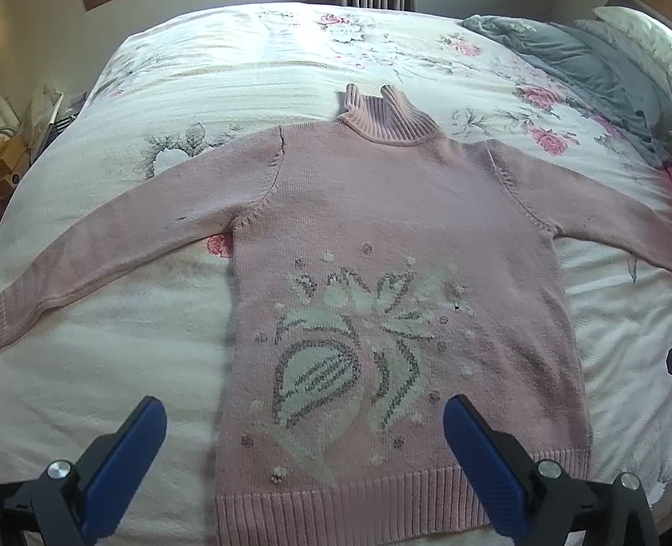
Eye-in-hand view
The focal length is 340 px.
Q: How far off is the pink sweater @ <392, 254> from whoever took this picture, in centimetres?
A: 40.4 cm
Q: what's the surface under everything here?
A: a bed with a floral cover
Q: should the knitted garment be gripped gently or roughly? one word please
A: gently
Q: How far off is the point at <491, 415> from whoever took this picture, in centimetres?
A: 31.5 cm
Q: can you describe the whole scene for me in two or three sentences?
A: a pink turtleneck sweater is spread out flat with its sleeves stretched to the sides, on a bed with a white cover printed with flowers. there's a rumpled blue-grey cloth and something pale like a pillow at the top right. two dark gripper fingers with blue pads show at the bottom.
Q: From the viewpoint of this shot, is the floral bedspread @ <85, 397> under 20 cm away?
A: No
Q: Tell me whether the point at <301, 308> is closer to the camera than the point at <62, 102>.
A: Yes
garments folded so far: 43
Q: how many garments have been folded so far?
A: 43 garments
